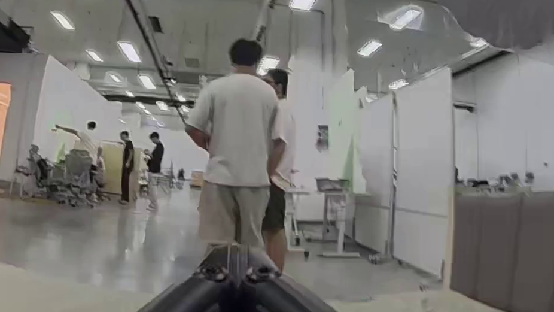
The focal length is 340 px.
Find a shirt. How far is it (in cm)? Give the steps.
Pixel: (234, 108)
Endpoints: (224, 184), (237, 73)
Apparent size = √((237 − 224)² + (184 − 73)²) = 112 px
Physical size ≈ 68.6 cm
Depth = focal length × physical size ÷ apparent size = 340 × 68.6 ÷ 112 = 208.2 cm
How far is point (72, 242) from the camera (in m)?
3.072
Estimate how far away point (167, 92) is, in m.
7.559
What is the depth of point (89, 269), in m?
2.364
